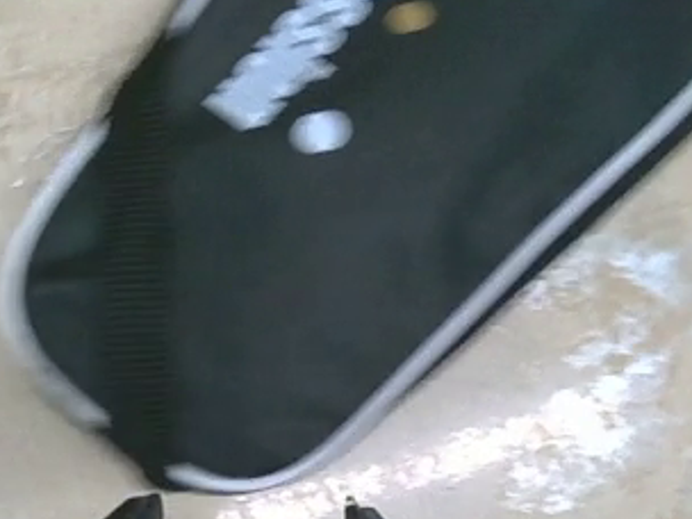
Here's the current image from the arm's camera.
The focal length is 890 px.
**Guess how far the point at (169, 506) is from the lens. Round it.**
Around 10in

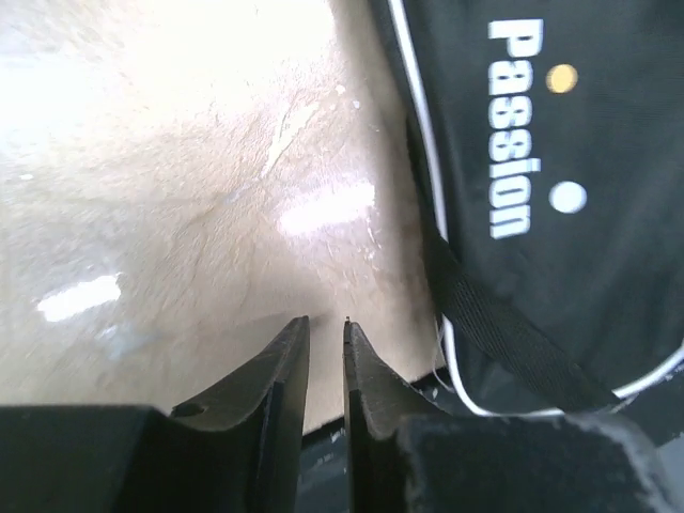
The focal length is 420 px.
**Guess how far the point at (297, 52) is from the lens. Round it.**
Around 6in

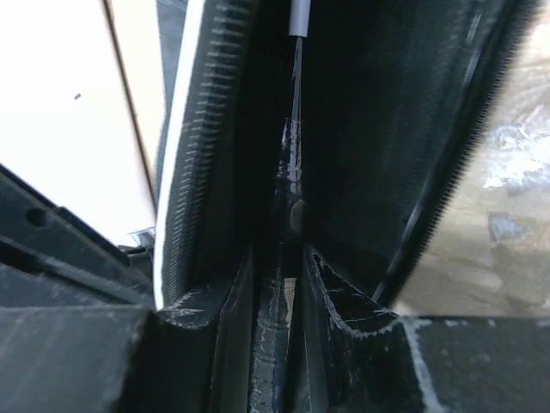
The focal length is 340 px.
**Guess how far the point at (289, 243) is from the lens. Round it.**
Around 5in

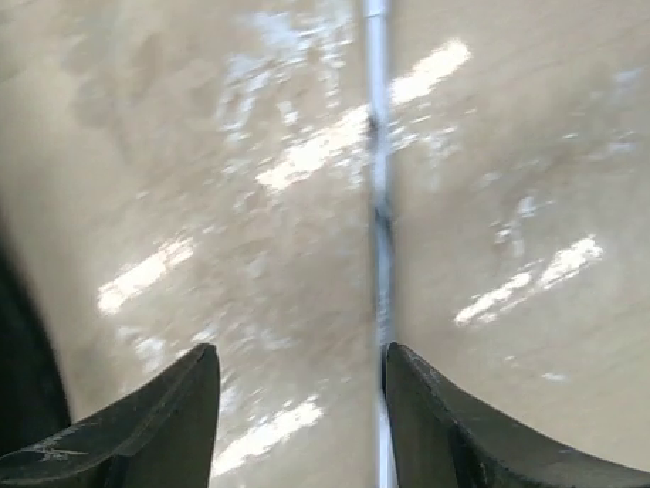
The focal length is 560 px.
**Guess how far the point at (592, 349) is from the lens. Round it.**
Around 9in

